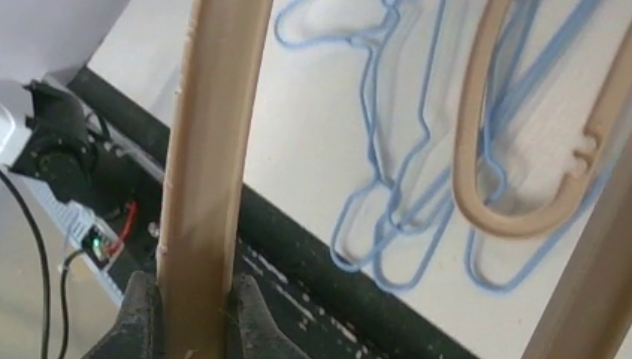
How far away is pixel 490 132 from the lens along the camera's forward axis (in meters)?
0.48

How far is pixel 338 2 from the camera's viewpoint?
615 mm

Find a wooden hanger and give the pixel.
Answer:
[209,151]

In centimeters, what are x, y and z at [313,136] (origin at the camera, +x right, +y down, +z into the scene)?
(-0.5, -3.6, 56.5)

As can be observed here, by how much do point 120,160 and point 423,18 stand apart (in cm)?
32.0

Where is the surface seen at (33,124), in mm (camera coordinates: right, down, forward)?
(-244, -48, 529)

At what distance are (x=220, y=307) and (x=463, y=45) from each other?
44.3cm

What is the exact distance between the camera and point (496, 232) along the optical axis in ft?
1.42

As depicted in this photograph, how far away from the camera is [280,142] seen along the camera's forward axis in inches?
22.97

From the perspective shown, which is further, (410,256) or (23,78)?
(23,78)

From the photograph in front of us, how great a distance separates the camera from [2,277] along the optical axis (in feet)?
2.40

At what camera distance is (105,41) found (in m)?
0.82

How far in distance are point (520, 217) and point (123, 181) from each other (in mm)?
379

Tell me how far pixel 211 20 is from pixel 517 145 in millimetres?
384

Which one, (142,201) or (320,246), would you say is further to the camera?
(142,201)

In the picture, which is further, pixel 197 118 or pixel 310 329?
pixel 310 329

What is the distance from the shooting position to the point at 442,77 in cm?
52.0

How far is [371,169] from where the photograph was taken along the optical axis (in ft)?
1.71
